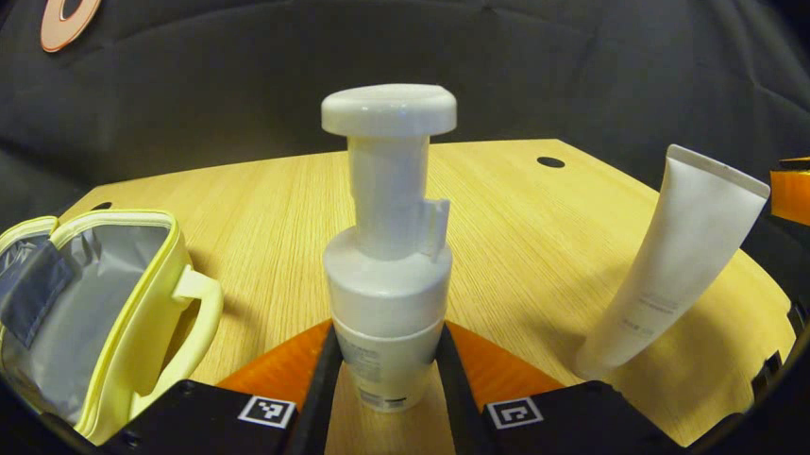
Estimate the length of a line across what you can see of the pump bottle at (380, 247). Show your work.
Actual span ~ 4.4 cm
Opposite edges: (325, 248), (448, 247)
Apparent span = sqrt((448 - 325)**2 + (248 - 247)**2) = 123 px
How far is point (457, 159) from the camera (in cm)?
50.6
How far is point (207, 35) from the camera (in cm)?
36.3
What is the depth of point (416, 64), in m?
0.469
